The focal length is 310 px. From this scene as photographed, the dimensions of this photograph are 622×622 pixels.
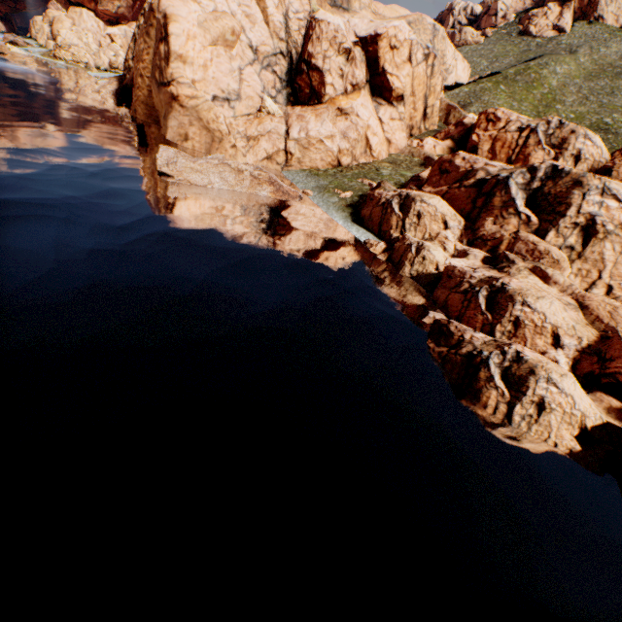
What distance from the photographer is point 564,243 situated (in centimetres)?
2072

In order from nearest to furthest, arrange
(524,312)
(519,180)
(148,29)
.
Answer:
(524,312)
(519,180)
(148,29)

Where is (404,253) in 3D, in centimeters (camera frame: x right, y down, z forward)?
(679, -418, 2250)

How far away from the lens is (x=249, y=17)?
40281mm

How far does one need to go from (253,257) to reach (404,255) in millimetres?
11055

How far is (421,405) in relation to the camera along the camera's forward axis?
11.8m

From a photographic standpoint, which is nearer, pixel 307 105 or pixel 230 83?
pixel 230 83

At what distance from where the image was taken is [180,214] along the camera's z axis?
65.9 ft

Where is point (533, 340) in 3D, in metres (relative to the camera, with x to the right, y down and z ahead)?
(11.33, 1.51, 15.87)

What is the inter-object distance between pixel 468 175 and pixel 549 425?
71.1ft

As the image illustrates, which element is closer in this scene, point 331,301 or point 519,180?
point 331,301

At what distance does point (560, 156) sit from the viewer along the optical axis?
3988 cm

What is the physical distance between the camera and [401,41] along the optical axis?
144 feet

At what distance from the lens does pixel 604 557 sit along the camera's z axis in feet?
29.1

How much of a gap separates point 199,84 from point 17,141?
22.4 metres

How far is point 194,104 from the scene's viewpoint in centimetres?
3509

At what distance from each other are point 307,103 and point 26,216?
137 ft

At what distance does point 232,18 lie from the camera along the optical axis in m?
38.7

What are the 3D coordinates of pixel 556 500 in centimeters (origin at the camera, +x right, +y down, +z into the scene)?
(790, 608, 1001)

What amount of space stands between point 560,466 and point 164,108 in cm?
4800

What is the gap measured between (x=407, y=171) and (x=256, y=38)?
1062 inches

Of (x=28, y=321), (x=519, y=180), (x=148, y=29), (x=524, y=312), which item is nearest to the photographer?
(x=28, y=321)

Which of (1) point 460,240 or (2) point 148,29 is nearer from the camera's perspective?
(1) point 460,240
